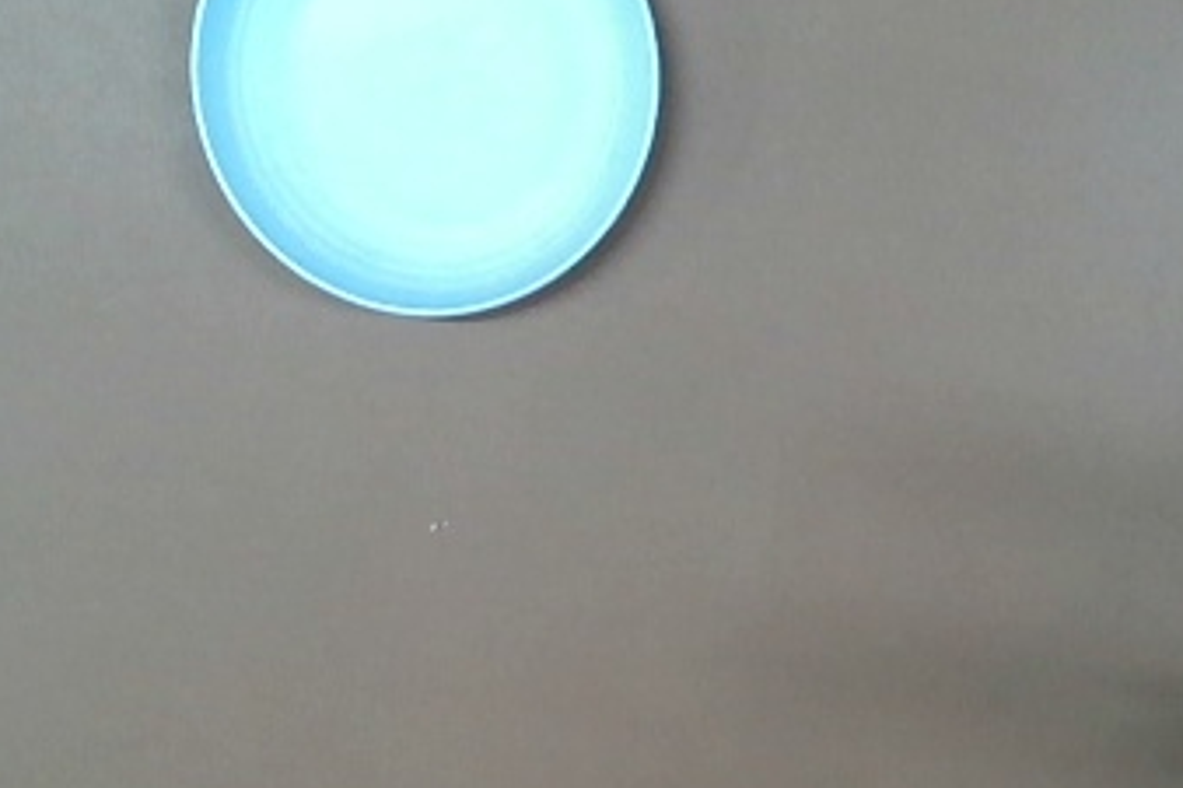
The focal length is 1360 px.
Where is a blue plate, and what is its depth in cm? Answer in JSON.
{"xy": [425, 71], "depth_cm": 58.2}
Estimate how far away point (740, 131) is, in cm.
59.5
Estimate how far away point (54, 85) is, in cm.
59.0
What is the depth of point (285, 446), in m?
0.62
